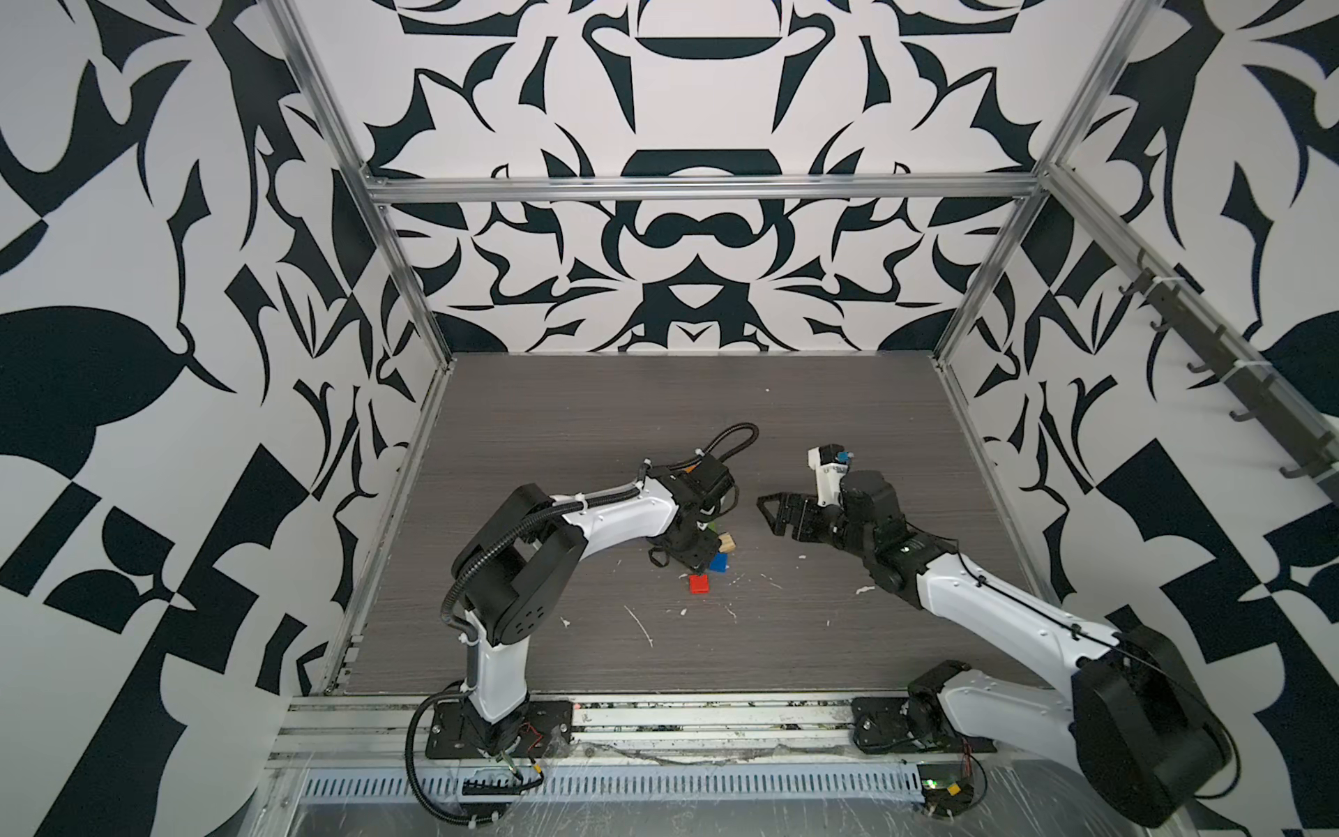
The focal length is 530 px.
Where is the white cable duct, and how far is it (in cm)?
(815, 782), 71.5 cm
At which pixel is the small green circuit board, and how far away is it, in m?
(948, 789), 0.714 m
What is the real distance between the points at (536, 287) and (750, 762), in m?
0.949
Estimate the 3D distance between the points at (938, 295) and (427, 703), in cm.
119.8
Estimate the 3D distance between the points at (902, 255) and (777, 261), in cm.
25.2
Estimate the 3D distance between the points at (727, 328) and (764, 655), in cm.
70.2
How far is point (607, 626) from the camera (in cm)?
85.3
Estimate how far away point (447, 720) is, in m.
0.754
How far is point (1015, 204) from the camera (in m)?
0.987
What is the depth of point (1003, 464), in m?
1.086
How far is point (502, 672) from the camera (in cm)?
59.1
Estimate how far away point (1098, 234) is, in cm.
80.1
